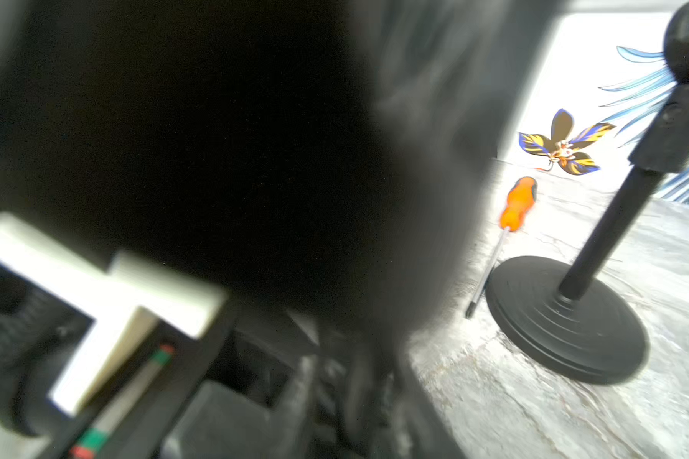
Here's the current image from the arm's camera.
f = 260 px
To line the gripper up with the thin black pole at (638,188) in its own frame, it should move 17.3 cm to the right and 3.5 cm up.
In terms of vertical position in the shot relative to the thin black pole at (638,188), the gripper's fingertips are further down.
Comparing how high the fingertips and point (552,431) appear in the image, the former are higher.
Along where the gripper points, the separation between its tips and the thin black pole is 9.1 cm.
